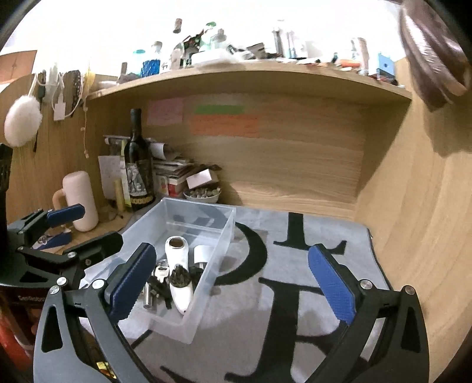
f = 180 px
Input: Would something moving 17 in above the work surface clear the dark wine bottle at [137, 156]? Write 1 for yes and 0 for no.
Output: 1
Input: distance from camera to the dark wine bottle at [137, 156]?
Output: 15.6 in.
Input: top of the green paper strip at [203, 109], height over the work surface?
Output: 11.1 in.
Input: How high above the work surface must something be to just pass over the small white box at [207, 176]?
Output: 4.0 in.
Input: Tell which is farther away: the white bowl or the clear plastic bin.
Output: The white bowl.
